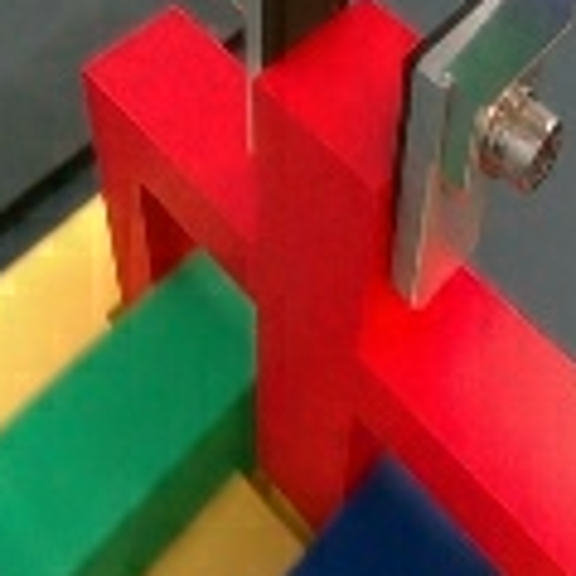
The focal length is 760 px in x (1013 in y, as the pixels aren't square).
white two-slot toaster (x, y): not in view
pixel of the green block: 94,447
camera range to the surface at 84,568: 7 inches
